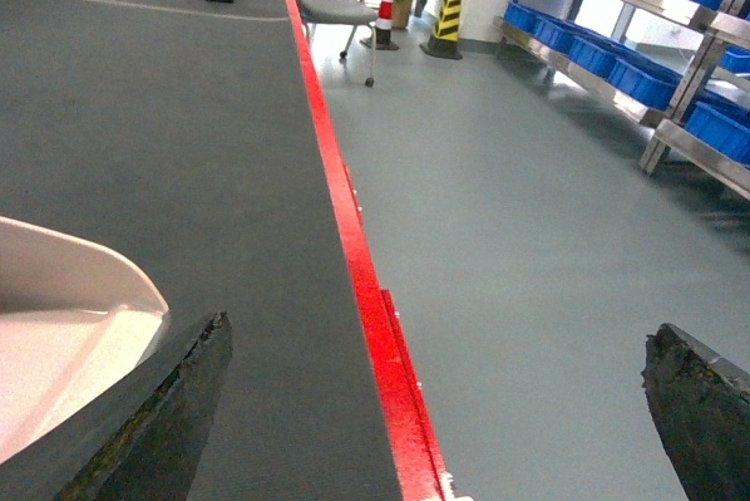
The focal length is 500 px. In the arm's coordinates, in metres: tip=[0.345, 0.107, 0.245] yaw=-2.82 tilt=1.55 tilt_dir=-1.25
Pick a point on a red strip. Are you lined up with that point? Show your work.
Red strip: at (424, 476)
Going straight down, the gripper lands: below the image
Error right in the image ≈ 0.055 m
Error up in the image ≈ 0.141 m
Image right, in the arm's axes = (cos(yaw), sin(yaw)) = (cos(-2.82), sin(-2.82)) = (-0.949, -0.316)
Image up, in the arm's axes = (-sin(yaw), cos(yaw)) = (0.316, -0.949)
Move = error right × image right + error up × image up = 0.055 × (-0.949, -0.316) + 0.141 × (0.316, -0.949) = (-0.008, -0.151) m
New position = tip + move = (0.345, 0.107) + (-0.008, -0.151) = (0.337, -0.044) m
Distance to move = √((-0.008)² + (-0.151)²) = 0.151 m
Lined up (within 0.02 m)? 0.151 ≥ 0.02, so no
